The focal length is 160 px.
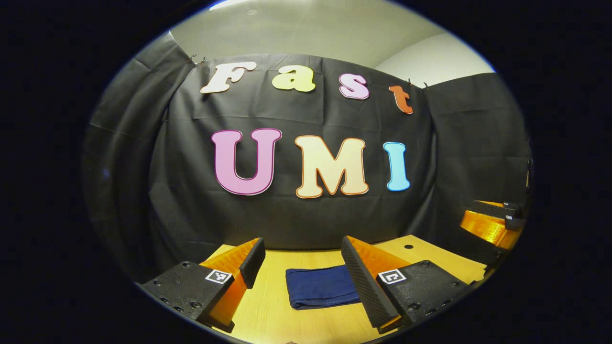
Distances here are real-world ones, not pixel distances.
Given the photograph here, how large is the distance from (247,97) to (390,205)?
3.048 feet

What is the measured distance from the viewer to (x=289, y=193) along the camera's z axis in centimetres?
60.5

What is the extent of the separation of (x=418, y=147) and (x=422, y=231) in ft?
2.013

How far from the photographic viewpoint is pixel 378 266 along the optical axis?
7.3 centimetres

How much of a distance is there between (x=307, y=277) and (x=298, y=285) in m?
0.063

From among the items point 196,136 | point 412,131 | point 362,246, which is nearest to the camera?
point 362,246

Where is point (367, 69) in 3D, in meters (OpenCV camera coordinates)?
(0.404, -0.781, 0.713)

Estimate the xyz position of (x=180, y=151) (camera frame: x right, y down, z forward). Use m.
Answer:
(-0.603, -0.131, 0.547)

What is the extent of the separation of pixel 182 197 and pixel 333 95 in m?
0.952

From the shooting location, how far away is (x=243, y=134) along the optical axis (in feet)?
1.973

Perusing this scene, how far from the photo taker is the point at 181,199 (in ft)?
1.840

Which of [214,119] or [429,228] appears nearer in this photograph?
[214,119]

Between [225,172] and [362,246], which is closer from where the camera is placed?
[362,246]

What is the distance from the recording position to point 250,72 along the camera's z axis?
2.001ft

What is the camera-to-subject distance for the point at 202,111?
0.563 metres

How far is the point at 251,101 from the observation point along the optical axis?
61.4 cm

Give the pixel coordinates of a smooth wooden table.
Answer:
[272, 317]

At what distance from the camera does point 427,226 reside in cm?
72.1
